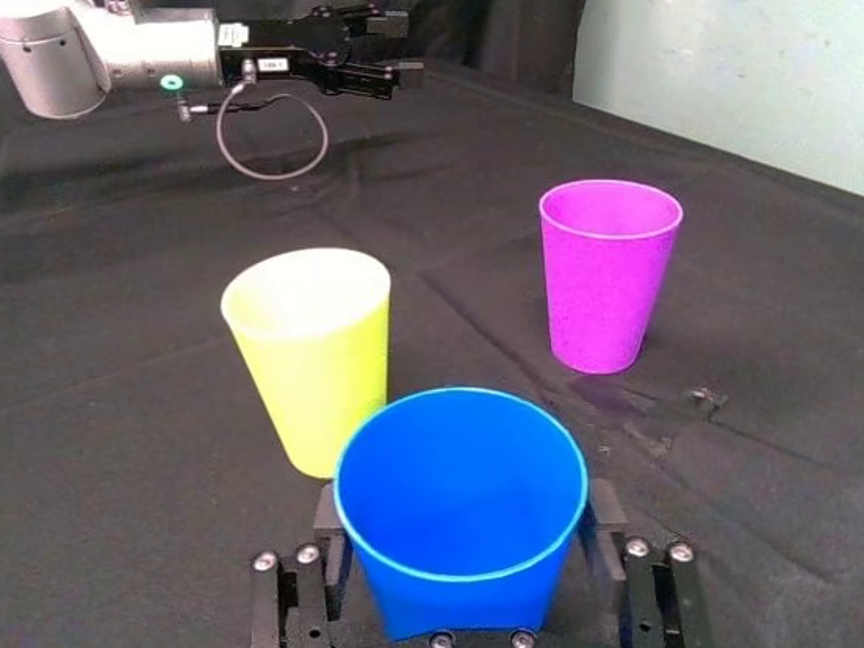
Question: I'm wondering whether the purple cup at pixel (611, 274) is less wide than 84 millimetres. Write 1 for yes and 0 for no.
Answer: 1

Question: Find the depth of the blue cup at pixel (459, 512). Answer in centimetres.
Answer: The blue cup at pixel (459, 512) lies at roughly 18.9 centimetres from the camera.

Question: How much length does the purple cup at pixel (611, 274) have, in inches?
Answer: The estimated length of the purple cup at pixel (611, 274) is 3.8 inches.

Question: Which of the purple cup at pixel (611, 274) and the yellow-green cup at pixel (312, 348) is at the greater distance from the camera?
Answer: Between the purple cup at pixel (611, 274) and the yellow-green cup at pixel (312, 348), the one lying at greater depth is the purple cup.

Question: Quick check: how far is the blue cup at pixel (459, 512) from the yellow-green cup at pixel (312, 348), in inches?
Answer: The 3D distance between the blue cup at pixel (459, 512) and the yellow-green cup at pixel (312, 348) comes to 2.9 inches.

